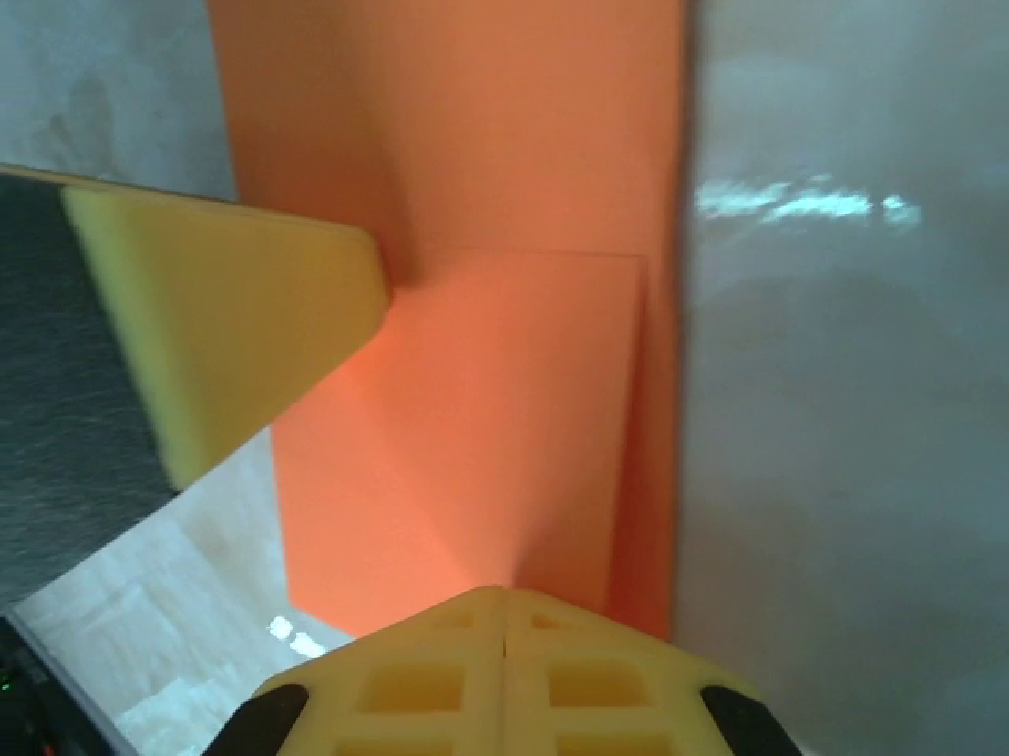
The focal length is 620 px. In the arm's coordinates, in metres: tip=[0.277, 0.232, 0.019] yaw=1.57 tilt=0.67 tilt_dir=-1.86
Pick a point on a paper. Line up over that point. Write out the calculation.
Paper: pixel (505, 411)
Where the gripper would land: (546, 586)
Error right in the image ≈ -0.008 m
Error up in the image ≈ 0.028 m
Image right, in the arm's axes = (cos(yaw), sin(yaw)) = (cos(1.57), sin(1.57)) = (0.001, 1.000)
Image up, in the arm's axes = (-sin(yaw), cos(yaw)) = (-1.000, 0.001)
Move = error right * image right + error up * image up = -0.008 * (0.001, 1.000) + 0.028 * (-1.000, 0.001) = (-0.028, -0.008) m
New position = tip + move = (0.277, 0.232) + (-0.028, -0.008) = (0.249, 0.224) m
Length of the move = sqrt((-0.028)^2 + (-0.008)^2) = 0.029 m
Lined up already (within 0.02 m)? 0.029 >= 0.02, so no
